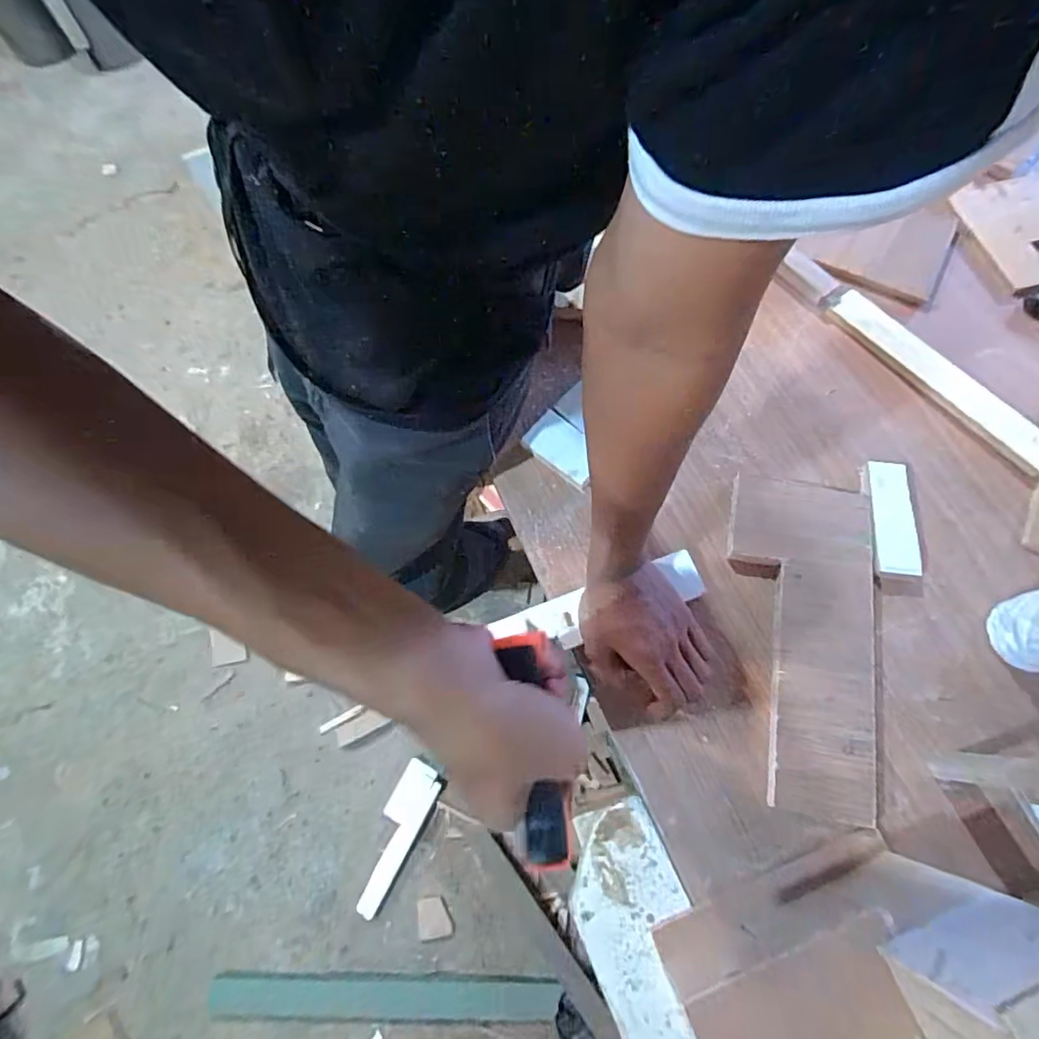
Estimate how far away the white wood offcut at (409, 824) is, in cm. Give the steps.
Edges: (433, 767), (356, 911)
Physical size ~ 32.3 cm
Apparent size = sqrt((433 - 356)**2 + (911 - 767)**2) = 163 px
Focal length ~ 560 px
Distance = focal length * physical size / apparent size = 560 * 32.3 / 163 = 111.0 cm
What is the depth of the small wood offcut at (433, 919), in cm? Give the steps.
Edges: (435, 896), (435, 941)
Physical size ~ 8.7 cm
Apparent size = 941 - 896 = 45 px
Distance = focal length * physical size / apparent size = 560 * 8.7 / 45 = 108.3 cm
